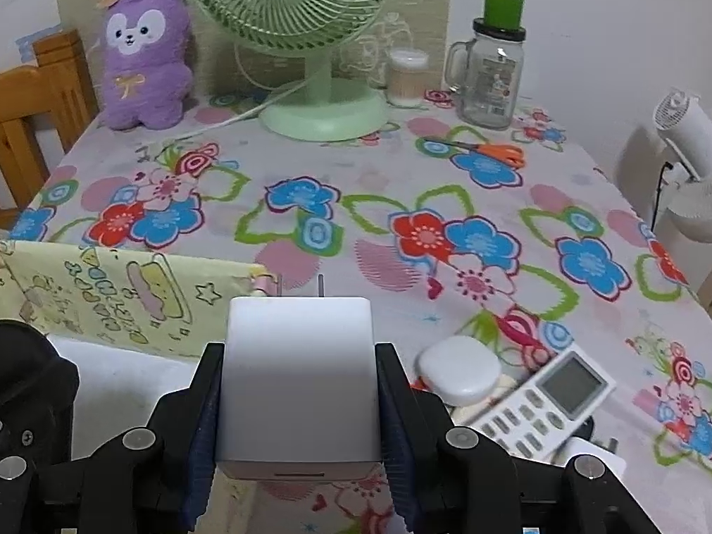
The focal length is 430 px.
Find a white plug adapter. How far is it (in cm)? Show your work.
Location: (301, 388)
Edge pixels: (220, 388), (377, 388)
Size in pixels = 377 − 220 = 157 px
Physical size ≈ 3.8 cm
Distance = focal length × physical size ÷ size in pixels = 430 × 3.8 ÷ 157 = 10.4 cm
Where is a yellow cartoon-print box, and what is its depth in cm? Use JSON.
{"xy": [105, 303], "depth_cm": 24.7}
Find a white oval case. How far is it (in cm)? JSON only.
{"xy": [458, 367], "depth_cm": 24.5}
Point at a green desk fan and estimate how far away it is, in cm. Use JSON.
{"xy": [296, 4], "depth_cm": 36.9}
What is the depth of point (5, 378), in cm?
11.0
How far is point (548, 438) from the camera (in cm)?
19.3
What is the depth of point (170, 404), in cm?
8.9
